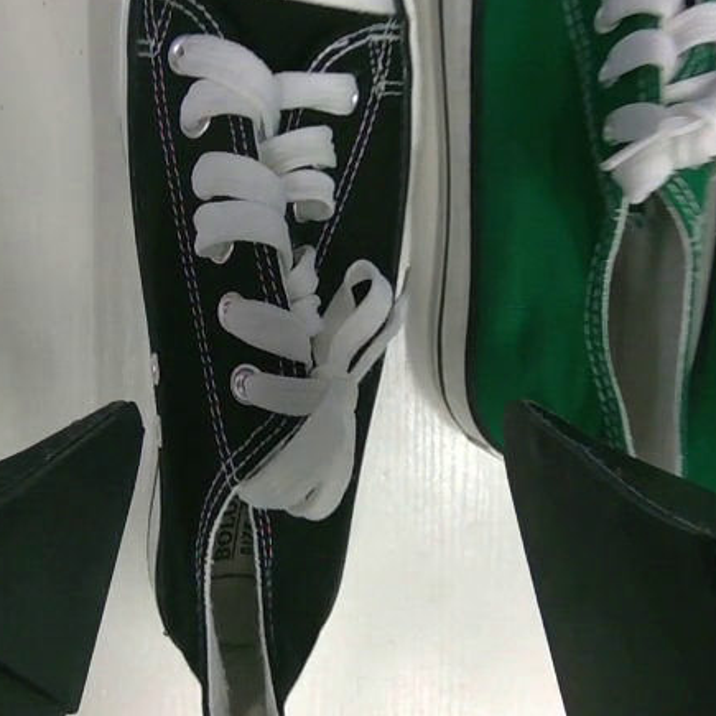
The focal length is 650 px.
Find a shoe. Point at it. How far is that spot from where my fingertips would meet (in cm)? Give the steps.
Where the fingertips would meet: pixel (318, 418), depth ≈ 14.9 cm
Shoe: pixel (270, 74), depth ≈ 15.4 cm
Ahead = object depth − fingertip depth = 15.4 − 14.9 = 0.5 cm
Right of the fingertips ≈ -1.1 cm
Down from the fingertips ≈ -8.2 cm
Straight-line distance = √(ahead² + right² + down²) = √(0.5² + (-1.1)² + (-8.2)²) = 8.3 cm
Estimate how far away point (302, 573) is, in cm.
18.9
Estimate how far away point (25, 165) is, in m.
0.20
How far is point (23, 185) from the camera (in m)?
0.20
